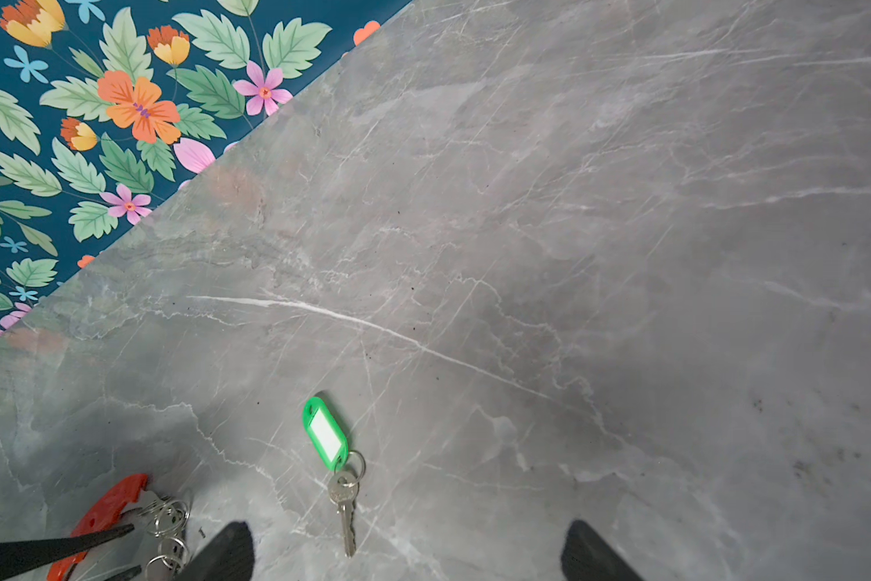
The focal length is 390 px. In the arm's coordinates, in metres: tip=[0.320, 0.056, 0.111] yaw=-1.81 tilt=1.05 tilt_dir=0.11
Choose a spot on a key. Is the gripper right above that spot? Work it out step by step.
Key: pixel (344, 482)
Spot straight below the gripper: (512, 544)
Offset right in the image ≈ -0.090 m
Offset up in the image ≈ 0.027 m
Image right, in the arm's axes = (cos(yaw), sin(yaw)) = (cos(-1.81), sin(-1.81)) = (-0.237, -0.972)
Image up, in the arm's axes = (-sin(yaw), cos(yaw)) = (0.972, -0.237)
Move = offset right · image right + offset up · image up = -0.090 · (-0.237, -0.972) + 0.027 · (0.972, -0.237) = (0.048, 0.081) m
Target = tip + move = (0.320, 0.056) + (0.048, 0.081) = (0.368, 0.137) m
Length of the move = √(0.048² + 0.081²) = 0.094 m
Lined up (within 0.02 m)? 0.094 ≥ 0.02, so no
